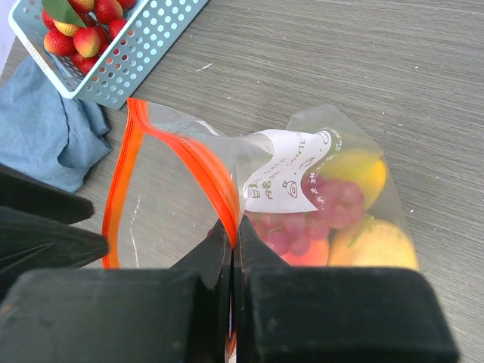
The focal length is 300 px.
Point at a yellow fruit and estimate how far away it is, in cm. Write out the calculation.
Position in the image: (360, 166)
Endpoints: (338, 153), (382, 188)
Apparent size = sqrt((382 - 338)^2 + (188 - 153)^2) = 56 px
True size: about 5.8 cm
Distance from the camera = focal length * true size / apparent size = 300 * 5.8 / 56 = 31.1 cm
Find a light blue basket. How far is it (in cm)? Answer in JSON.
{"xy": [156, 22], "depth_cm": 37.8}
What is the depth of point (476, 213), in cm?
28.0
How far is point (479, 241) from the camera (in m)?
0.277
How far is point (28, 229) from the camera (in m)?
0.160
